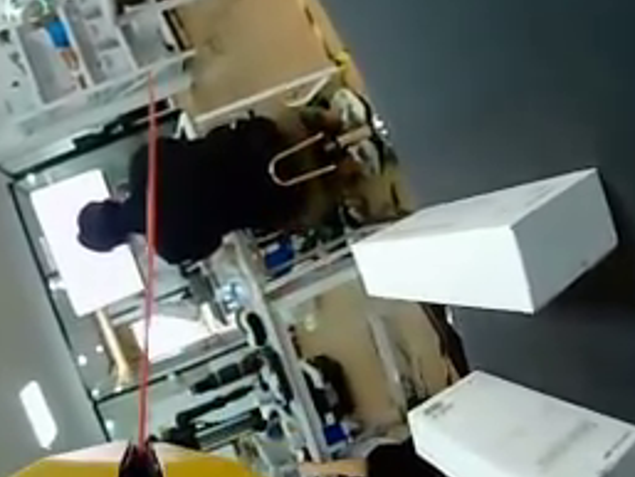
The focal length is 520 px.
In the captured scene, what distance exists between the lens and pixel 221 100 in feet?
13.924

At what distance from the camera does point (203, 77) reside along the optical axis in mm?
4482

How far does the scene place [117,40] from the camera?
423.0 centimetres

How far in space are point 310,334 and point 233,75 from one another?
230.4 centimetres

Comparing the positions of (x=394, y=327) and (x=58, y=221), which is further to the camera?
(x=394, y=327)

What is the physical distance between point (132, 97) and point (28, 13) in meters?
2.529

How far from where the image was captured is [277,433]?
2.220m

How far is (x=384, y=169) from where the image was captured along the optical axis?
7.547 ft

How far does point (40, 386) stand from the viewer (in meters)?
4.643

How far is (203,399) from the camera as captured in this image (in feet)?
18.018

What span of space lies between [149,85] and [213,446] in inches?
132.52

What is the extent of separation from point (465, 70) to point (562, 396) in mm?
330

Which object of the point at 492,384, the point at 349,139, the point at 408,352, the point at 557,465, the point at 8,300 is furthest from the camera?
the point at 8,300

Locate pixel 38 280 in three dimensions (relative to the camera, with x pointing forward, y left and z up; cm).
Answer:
(556.3, 329.4, -53.1)

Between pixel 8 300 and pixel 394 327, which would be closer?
pixel 394 327

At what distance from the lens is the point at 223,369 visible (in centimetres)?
532.8

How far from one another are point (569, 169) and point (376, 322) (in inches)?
91.40

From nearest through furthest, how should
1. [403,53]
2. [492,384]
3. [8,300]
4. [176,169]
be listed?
[403,53]
[492,384]
[176,169]
[8,300]

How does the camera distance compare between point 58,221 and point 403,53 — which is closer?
point 403,53

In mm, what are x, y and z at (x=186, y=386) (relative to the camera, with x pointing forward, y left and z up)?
(5924, 1495, -1784)

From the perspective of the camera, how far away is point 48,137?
4.426 m

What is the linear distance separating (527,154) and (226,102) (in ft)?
13.049

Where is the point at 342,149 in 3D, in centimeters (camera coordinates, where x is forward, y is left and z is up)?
(208.3, -10.7, 35.0)
